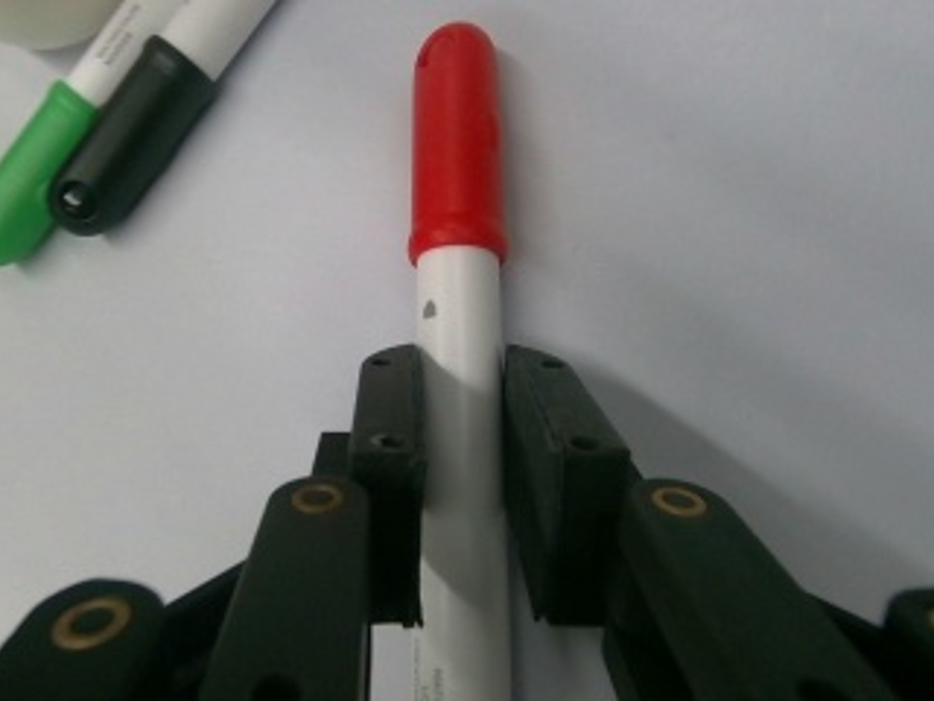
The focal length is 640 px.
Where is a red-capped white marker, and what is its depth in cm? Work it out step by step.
Pixel: (459, 246)
Edge pixels: (425, 362), (501, 362)
Apparent size = 501 - 425 = 76 px
Real size ≈ 1.1 cm
Distance = focal length * real size / apparent size = 640 * 1.1 / 76 = 9.3 cm
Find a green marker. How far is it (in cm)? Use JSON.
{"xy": [7, 220], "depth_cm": 15.0}
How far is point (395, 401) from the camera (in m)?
0.082
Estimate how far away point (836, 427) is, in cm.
9.9
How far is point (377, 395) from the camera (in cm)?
8.4
